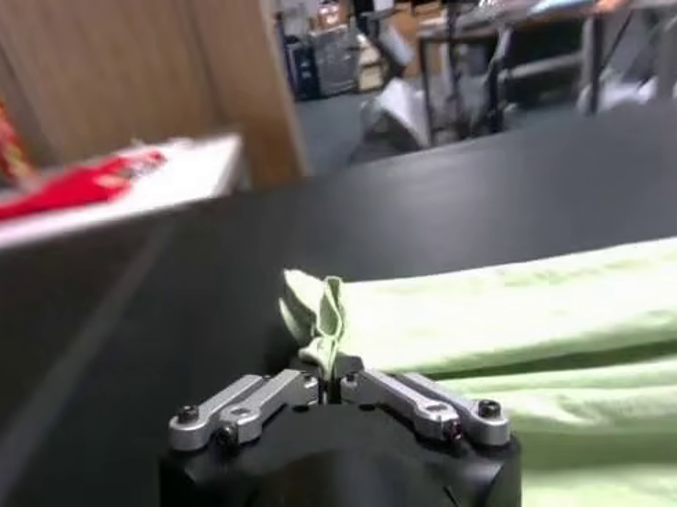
- In this image, is the surface at (x=327, y=57) over 240 centimeters away from the camera? (Y/N)
- Y
- What's the depth of the surface at (x=375, y=321) in this frame?
- Around 28 centimeters.
- What is the depth value of the surface at (x=123, y=135)?
- The depth is 127 centimeters.
- depth check: the surface at (x=532, y=40) beyond the surface at (x=7, y=75)? (Y/N)
- Y
